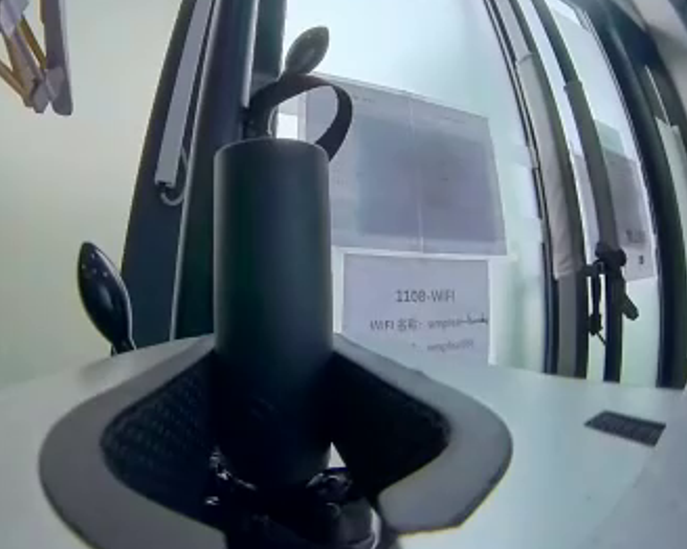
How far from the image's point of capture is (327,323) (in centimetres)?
10.7

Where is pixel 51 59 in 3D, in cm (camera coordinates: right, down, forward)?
(-26.8, -18.7, 16.5)

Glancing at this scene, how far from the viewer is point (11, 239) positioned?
30.0 centimetres

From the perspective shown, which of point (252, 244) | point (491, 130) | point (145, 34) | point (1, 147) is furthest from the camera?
point (491, 130)

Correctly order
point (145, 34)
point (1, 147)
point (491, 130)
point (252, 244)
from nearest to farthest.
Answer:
point (252, 244) < point (1, 147) < point (145, 34) < point (491, 130)

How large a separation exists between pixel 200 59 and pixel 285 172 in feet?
1.249

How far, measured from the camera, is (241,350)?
9.6cm

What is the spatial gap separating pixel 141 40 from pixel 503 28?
2.880 ft

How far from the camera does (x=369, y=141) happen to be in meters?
0.511

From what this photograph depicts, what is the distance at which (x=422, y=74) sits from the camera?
22.57 inches

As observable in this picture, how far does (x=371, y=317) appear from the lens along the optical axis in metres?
0.503

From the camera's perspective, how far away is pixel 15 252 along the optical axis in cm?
30.4

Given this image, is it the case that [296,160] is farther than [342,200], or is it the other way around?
[342,200]

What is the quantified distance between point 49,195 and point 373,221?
0.505 m

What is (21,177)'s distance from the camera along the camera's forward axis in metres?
0.300

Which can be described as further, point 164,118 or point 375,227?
point 375,227

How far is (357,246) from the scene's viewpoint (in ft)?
1.625

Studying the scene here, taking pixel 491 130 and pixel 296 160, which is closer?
pixel 296 160

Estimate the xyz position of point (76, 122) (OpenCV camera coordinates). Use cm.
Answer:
(-40.5, -21.5, 33.2)

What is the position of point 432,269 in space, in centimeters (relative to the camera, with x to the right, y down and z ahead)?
(14.9, -0.6, 54.9)

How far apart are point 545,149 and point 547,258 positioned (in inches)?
9.01

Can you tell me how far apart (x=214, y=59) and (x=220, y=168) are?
2.89 inches

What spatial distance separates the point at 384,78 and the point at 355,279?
0.382 meters
